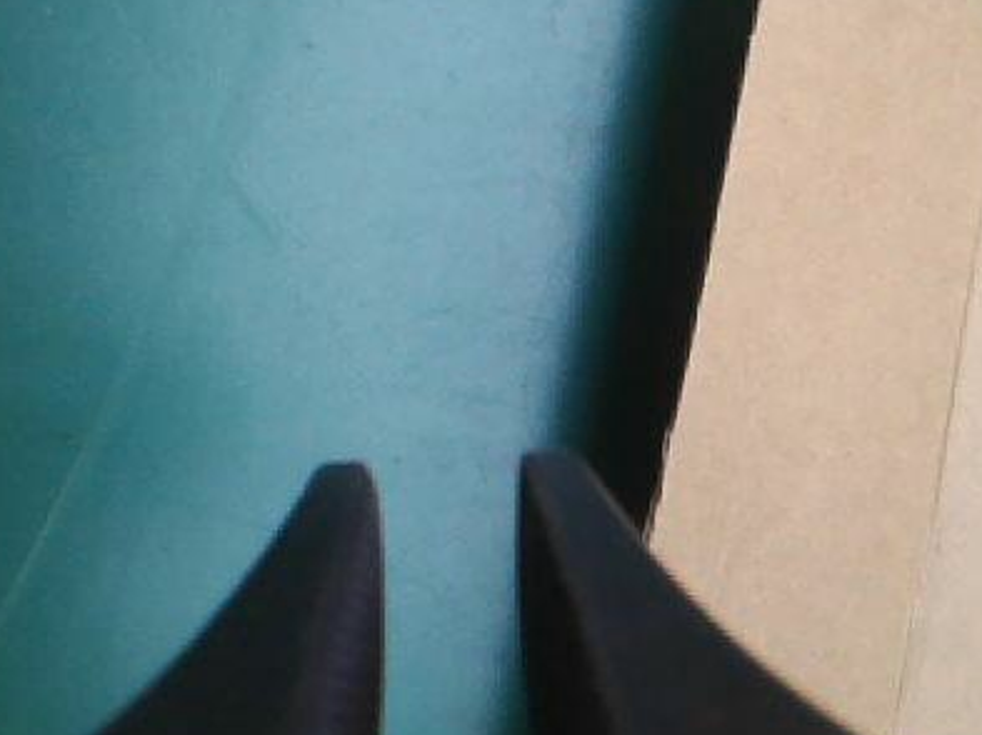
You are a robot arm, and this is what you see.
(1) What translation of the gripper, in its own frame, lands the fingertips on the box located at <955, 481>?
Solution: Right 138mm; down 109mm; forward 183mm.
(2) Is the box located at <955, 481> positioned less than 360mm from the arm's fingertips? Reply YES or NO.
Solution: YES.
